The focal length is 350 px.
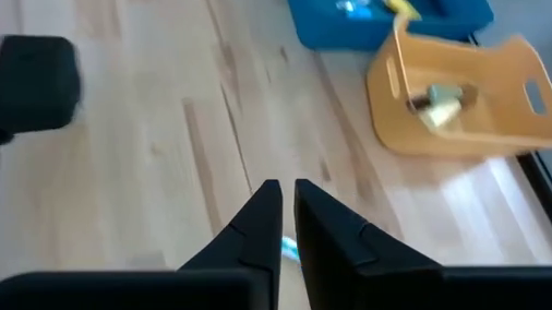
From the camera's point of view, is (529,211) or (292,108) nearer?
(292,108)

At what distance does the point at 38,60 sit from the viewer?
18.6 cm

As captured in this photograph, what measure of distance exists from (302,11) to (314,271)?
0.37m

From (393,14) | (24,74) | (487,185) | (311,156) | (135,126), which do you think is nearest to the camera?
(24,74)

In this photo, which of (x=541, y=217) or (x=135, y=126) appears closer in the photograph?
(x=135, y=126)

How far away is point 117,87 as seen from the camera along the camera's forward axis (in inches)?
12.86

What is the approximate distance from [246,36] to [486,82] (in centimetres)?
32.2

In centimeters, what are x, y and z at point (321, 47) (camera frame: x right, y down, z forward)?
(5.3, -12.8, 41.8)

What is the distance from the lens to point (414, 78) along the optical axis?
45.4 centimetres

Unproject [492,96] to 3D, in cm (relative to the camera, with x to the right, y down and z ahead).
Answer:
(28.1, -7.6, 46.9)

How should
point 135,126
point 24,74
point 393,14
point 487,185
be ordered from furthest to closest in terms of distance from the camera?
point 393,14 > point 487,185 > point 135,126 > point 24,74

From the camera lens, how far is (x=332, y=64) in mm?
423

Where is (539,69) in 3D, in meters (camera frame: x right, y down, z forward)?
(0.307, -0.100, 0.421)

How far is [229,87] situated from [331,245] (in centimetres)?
31.6

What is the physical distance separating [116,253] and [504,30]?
237.5 centimetres

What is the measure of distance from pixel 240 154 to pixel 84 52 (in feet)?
0.59

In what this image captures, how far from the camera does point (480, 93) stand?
482mm

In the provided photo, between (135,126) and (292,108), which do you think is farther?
(292,108)

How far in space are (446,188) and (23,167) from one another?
422 millimetres

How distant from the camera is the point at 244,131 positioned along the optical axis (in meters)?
0.36

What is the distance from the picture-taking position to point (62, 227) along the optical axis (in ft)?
0.90

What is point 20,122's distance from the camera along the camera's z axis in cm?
17.7

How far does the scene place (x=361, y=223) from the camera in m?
0.08
